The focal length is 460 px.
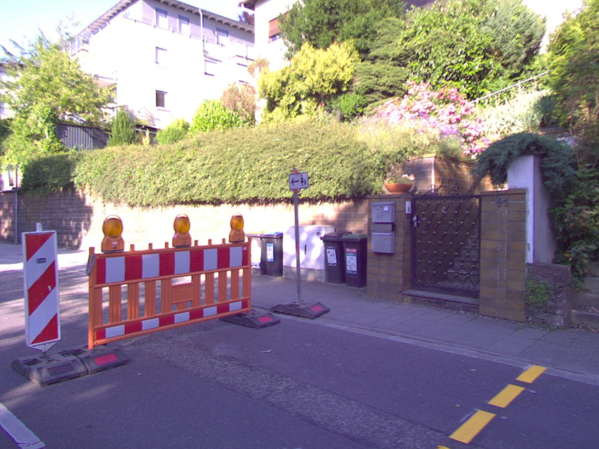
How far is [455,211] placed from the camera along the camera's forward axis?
8215 mm

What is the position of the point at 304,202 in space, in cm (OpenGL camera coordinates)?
(11, 46, -971)

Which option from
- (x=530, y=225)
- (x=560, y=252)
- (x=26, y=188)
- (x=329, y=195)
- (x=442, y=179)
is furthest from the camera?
(x=26, y=188)

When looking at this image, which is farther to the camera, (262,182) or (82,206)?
(82,206)

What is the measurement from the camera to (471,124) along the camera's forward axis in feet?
30.8

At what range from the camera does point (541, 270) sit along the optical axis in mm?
5701

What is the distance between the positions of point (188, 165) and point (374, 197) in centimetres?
582

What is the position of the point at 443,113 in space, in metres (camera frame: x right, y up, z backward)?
(2.95, 2.22, -9.45)

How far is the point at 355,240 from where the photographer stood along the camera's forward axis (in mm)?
8070

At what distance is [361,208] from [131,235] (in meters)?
8.50

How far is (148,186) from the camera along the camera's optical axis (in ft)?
43.4

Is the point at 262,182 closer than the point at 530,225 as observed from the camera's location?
No

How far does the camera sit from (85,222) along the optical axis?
16333mm

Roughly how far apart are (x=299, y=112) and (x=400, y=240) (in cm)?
1055

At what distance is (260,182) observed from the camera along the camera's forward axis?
1006cm

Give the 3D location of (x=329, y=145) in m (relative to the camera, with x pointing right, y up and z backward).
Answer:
(0.58, 1.47, -8.90)

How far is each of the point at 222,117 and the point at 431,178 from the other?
19.8 m

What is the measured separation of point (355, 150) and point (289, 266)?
8.65ft

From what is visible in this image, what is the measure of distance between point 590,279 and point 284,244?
5.38 meters

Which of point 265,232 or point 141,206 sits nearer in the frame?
point 265,232

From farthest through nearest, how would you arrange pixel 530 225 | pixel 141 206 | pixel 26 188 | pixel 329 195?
1. pixel 26 188
2. pixel 141 206
3. pixel 329 195
4. pixel 530 225

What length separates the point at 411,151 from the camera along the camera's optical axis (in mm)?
7987

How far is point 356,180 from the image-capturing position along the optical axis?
333 inches
